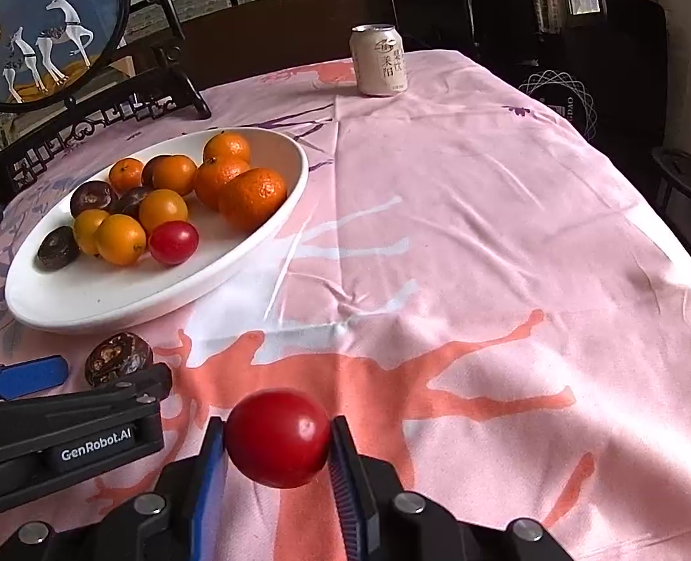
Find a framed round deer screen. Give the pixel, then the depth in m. 41,35, 0.38m
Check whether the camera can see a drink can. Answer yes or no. yes
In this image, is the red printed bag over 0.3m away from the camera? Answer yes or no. This photo doesn't show any red printed bag.
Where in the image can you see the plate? 79,307
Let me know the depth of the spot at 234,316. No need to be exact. 0.22m
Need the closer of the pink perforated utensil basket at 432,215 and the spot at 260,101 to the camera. I don't see a pink perforated utensil basket.
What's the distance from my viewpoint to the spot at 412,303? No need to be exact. 0.21m
